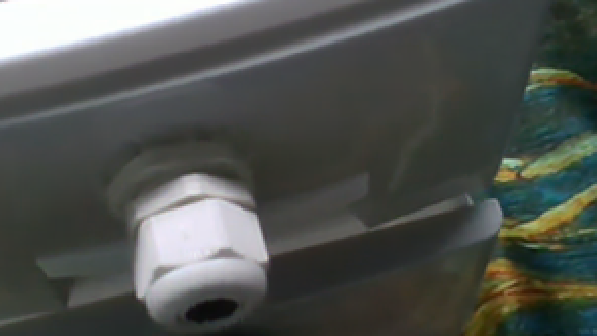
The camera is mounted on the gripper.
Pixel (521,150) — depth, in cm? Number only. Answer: 38.5
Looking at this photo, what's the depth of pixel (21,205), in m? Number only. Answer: 0.198
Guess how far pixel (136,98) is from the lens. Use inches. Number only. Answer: 7.0
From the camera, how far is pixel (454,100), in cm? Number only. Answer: 21.6
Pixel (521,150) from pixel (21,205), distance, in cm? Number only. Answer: 24.2
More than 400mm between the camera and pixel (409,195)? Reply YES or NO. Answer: NO
